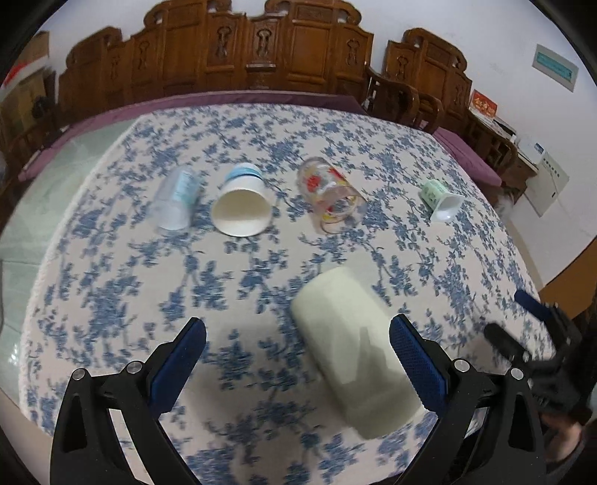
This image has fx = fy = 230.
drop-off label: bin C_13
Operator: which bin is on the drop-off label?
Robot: the label says bin C_13.
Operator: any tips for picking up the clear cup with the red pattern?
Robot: grip it gently, it may roll
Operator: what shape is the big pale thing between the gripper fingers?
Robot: it's a long, rounded cylinder-like shape.
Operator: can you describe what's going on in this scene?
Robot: a two-fingered black gripper with blue pads is reaching over a table covered in a blue and white floral cloth. a few cups and a larger pale object are spread out on it. carved wooden seating lines the wall behind.
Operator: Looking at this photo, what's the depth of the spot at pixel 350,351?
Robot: 16.8 cm
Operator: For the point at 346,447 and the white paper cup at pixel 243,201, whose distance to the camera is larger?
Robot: The white paper cup at pixel 243,201
